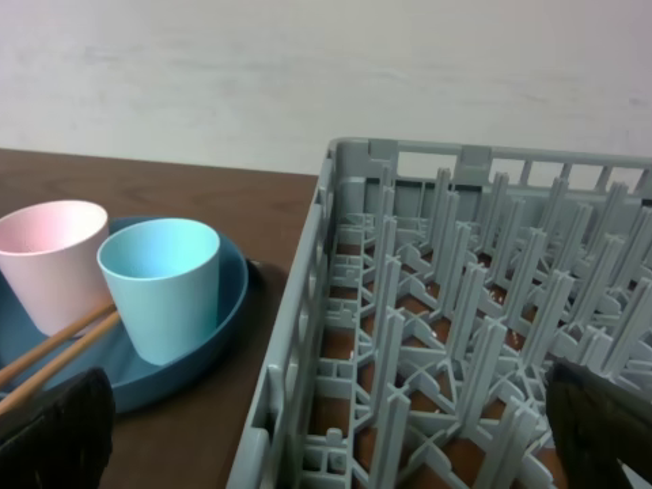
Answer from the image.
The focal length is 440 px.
Input: How wide is the pink cup located at 55,272, so I know how far to open the claw?
1) 10.2 centimetres
2) 7.2 centimetres
Output: 2) 7.2 centimetres
Input: What's the distance to the pink cup located at 55,272 from the camera position?
1) 15.0 centimetres
2) 28.6 centimetres
3) 54.3 centimetres
Output: 2) 28.6 centimetres
Input: What distance separates the light-blue cup located at 159,256 from the camera?
1) 31.4 centimetres
2) 124.7 centimetres
3) 62.6 centimetres
4) 248.4 centimetres
Output: 1) 31.4 centimetres
